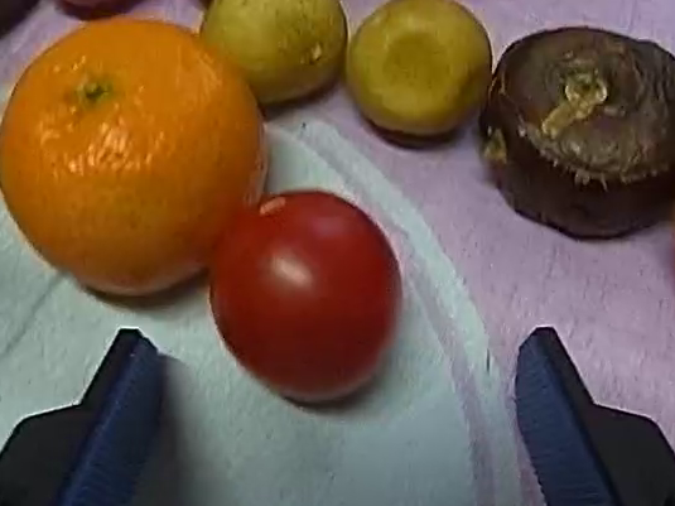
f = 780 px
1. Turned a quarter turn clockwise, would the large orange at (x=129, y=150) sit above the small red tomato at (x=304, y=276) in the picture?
yes
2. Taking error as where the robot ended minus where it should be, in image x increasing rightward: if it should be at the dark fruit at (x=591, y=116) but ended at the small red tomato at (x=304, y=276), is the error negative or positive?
negative
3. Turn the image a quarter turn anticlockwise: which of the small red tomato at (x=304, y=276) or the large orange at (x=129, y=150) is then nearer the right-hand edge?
the small red tomato
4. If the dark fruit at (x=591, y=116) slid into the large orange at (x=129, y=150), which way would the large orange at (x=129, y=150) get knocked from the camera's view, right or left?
left
